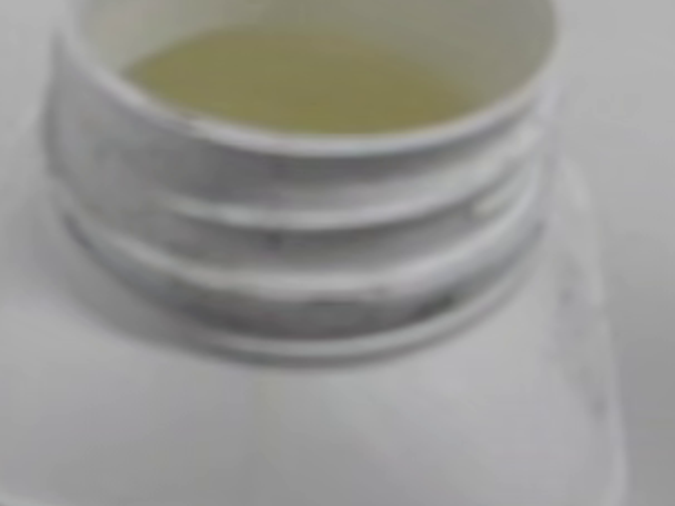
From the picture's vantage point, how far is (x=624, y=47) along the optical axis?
284 mm

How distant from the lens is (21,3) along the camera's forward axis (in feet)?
0.83

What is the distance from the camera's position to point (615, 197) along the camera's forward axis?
0.25m

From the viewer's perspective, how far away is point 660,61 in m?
0.28

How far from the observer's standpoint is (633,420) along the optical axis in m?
0.21

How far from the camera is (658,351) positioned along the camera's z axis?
0.22m

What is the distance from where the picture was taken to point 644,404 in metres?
0.21
